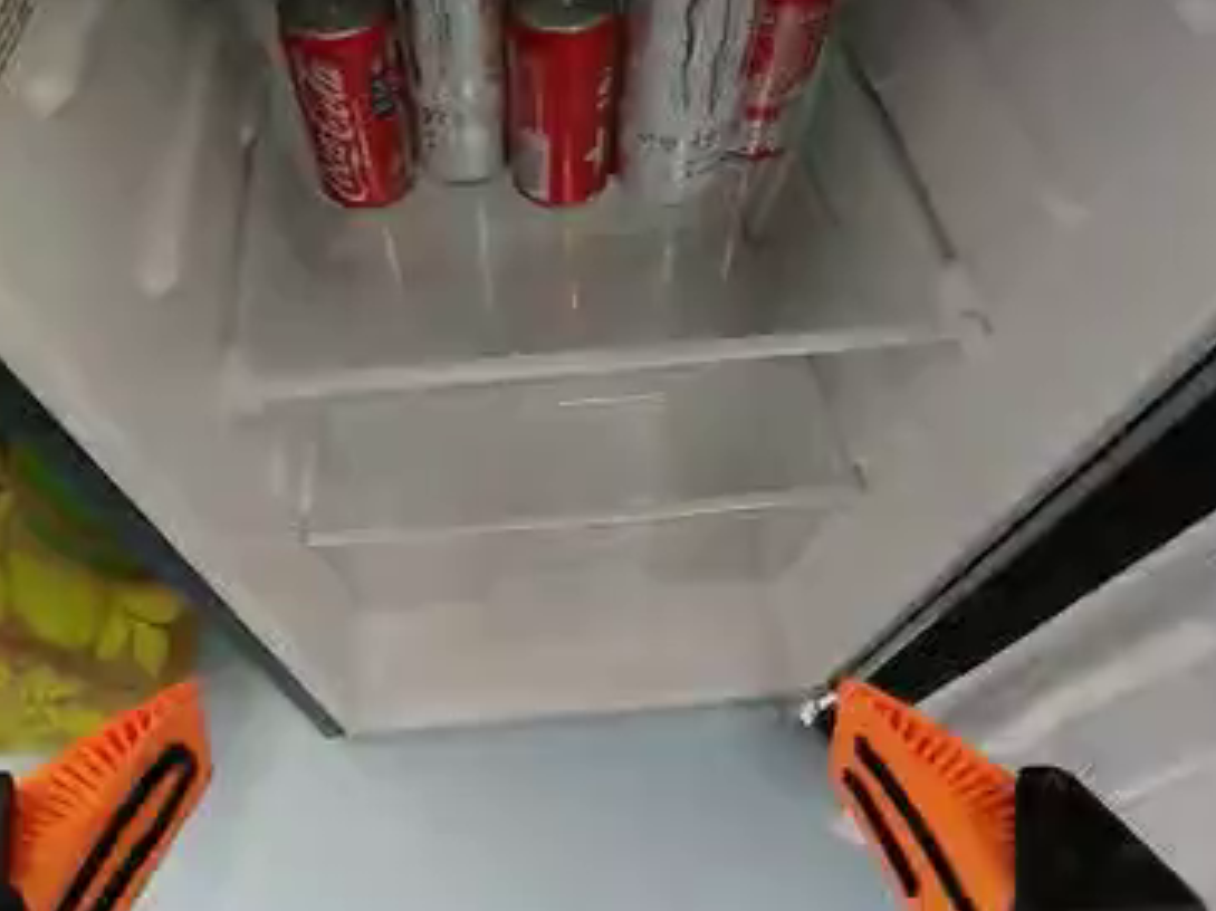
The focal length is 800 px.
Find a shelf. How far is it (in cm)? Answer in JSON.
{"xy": [581, 303], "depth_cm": 59.1}
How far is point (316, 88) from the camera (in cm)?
39.9
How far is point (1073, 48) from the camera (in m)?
0.324
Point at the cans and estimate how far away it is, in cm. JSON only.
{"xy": [567, 105], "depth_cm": 40.5}
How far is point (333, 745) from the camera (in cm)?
72.0
